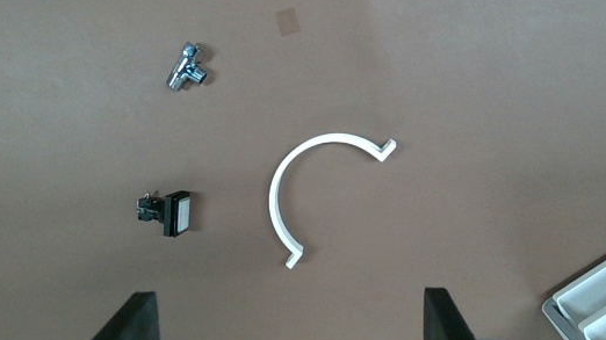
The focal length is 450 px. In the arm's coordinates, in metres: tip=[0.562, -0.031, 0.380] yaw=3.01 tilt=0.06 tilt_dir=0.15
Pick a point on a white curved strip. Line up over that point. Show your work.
White curved strip: pixel (379, 152)
Where the gripper would land: (330, 147)
Error right in the picture: about 0.057 m
Error up in the picture: about -0.004 m
Picture right, in the arm's axes = (cos(yaw), sin(yaw)) = (cos(3.01), sin(3.01)) = (-0.991, 0.131)
Picture up, in the arm's axes = (-sin(yaw), cos(yaw)) = (-0.131, -0.991)
Move = error right * picture right + error up * picture up = 0.057 * (-0.991, 0.131) + (-0.004) * (-0.131, -0.991) = (-0.056, 0.011) m
Goal = tip + move = (0.562, -0.031) + (-0.056, 0.011) = (0.506, -0.020) m
Length of the move = sqrt((-0.056)^2 + 0.011^2) = 0.057 m
Lined up before moving (within 0.02 m)? 0.057 >= 0.02, so no
